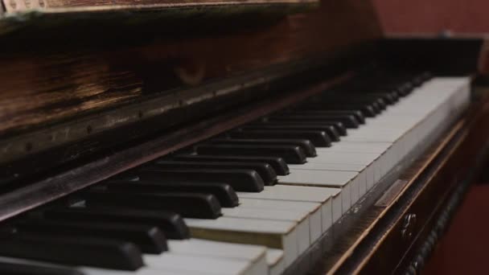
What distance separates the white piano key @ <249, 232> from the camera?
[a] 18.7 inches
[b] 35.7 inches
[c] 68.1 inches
a
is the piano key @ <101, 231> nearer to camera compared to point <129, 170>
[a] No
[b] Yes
b
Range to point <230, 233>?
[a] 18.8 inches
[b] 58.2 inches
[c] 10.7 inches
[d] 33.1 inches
a
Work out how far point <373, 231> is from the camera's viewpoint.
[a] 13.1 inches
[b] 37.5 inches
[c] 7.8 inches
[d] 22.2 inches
d
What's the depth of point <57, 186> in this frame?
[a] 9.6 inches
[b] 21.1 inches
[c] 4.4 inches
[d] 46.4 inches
b
